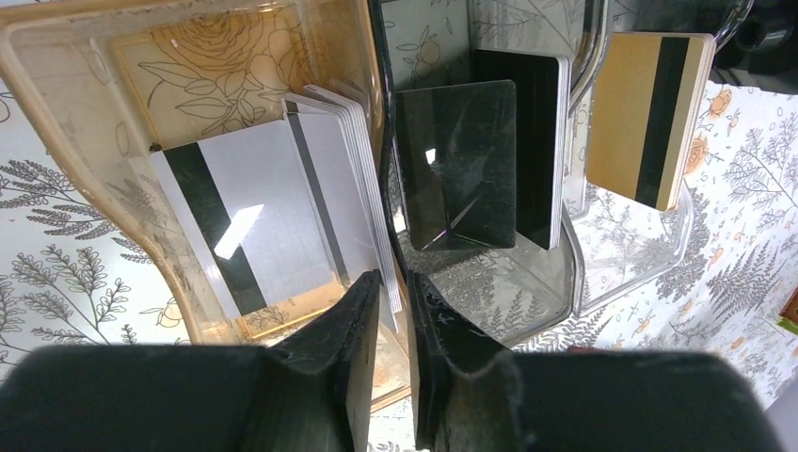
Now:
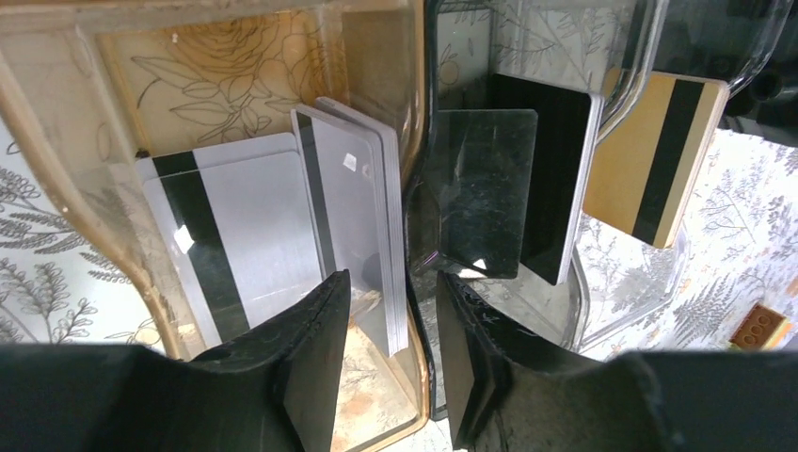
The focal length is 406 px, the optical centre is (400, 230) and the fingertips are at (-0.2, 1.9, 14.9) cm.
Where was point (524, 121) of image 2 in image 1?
[503, 91]
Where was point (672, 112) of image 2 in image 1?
[661, 72]
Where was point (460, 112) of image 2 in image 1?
[441, 89]
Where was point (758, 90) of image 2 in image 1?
[745, 39]
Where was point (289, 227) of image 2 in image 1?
[291, 209]
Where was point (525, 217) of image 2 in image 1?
[516, 186]
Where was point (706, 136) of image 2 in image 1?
[695, 93]
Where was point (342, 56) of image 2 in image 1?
[324, 46]
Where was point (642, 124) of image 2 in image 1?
[633, 87]
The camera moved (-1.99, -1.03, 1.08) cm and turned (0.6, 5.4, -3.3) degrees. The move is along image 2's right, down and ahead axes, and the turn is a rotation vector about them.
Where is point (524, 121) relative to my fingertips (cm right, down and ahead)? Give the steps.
Match in image 1: (503, 91)
Lens distortion: small
Corrected for the turn = (503, 91) rotated by (-0.6, -5.4, 3.3) degrees = (470, 103)
Disparity in x = 470 - 524 = -54 px
Pixels from centre = 470 - 400 = 70 px
Depth = (focal length · move right - pixels from centre · move ahead) / disparity = (406 · (-1.99) - 70 · 1.08) / (-54) = (-807.94 - 75.6) / (-54) = -883.54 / (-54) = 16.4 cm
Right of the camera = (x - centre x) · depth / focal length = (524 - 400) · 16.4 / 406 = 5.0 cm
Down from the camera = (y - centre y) · depth / focal length = (121 - 230) · 16.4 / 406 = -4.4 cm
From the fingertips = (right, down, depth) - fingertips = (5.0, -4.4, 16.4) - (-0.2, 1.9, 14.9) = (5.2, -6.3, 1.5) cm
If I closed now, would that point be between the fingertips? no
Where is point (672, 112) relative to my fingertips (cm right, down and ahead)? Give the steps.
Match in image 1: (661, 72)
Lens distortion: small
Corrected for the turn = (661, 72) rotated by (-0.6, -5.4, 3.3) degrees = (617, 99)
Disparity in x = 617 - 672 = -55 px
Pixels from centre = 617 - 400 = 217 px
Depth = (focal length · move right - pixels from centre · move ahead) / disparity = (406 · (-1.99) - 217 · 1.08) / (-55) = (-807.94 - 234.36) / (-55) = -1042.3 / (-55) = 19.0 cm
Right of the camera ≈ 12.9 cm
Down from the camera ≈ -5.6 cm
From the fingertips = (right, down, depth) - fingertips = (12.9, -5.6, 19.0) - (-0.2, 1.9, 14.9) = (13.1, -7.5, 4.1) cm
If I closed now, would that point be between the fingertips? no
